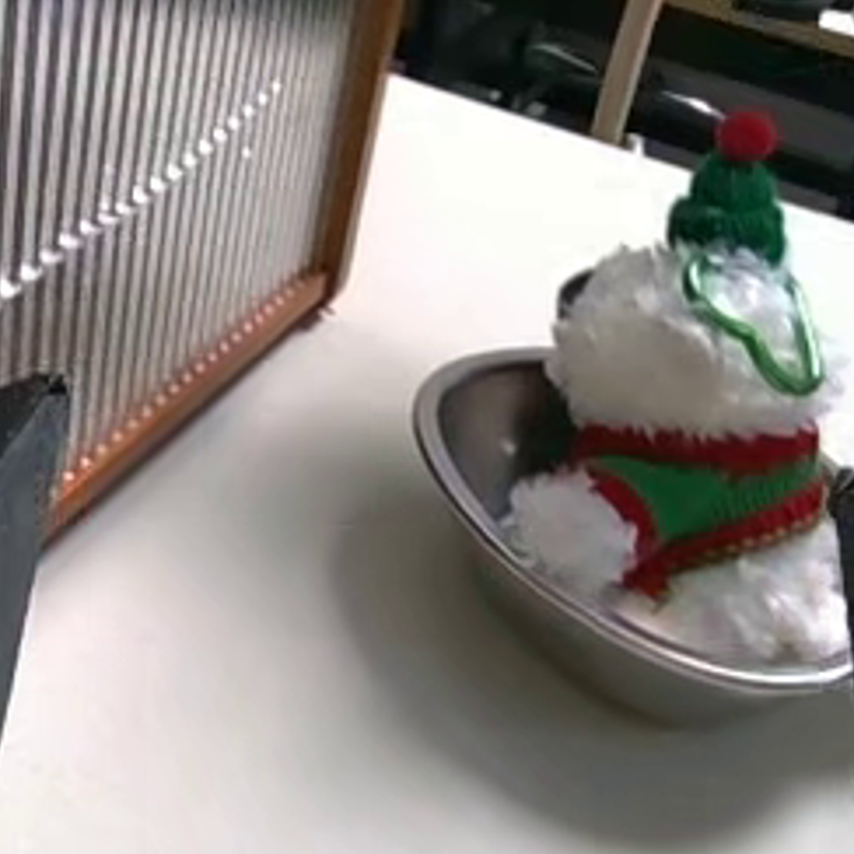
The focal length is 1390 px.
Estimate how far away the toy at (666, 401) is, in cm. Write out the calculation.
Real span ≈ 6.6 cm
Opposite edges: (562, 406), (835, 394)
Span in the image = sqrt((835 - 562)^2 + (406 - 394)^2) = 273 px
Depth = focal length * real span / span in the image = 1390 * 6.6 / 273 = 33.6 cm
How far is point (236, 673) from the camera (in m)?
0.333
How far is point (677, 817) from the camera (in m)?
0.317
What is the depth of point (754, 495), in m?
0.341
